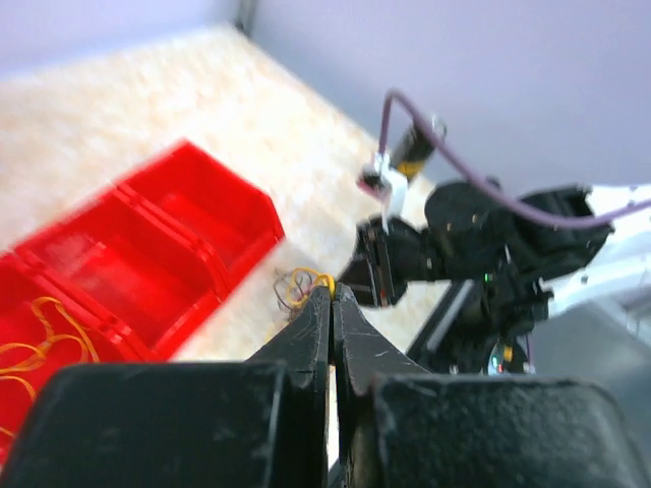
[request] Where along the depth axis is point column 447, row 411, counting from the camera?
[reply] I'd estimate 0.031m.
[request] Please determine how far apart point column 86, row 266 and point column 42, row 32 are.
[reply] About 0.406m apart.
[request] Tell me the distance from the viewpoint to point column 418, row 205.
[reply] 0.731m or so.
[request] Camera distance of point column 180, row 280?
[reply] Point column 180, row 280 sits about 0.492m away.
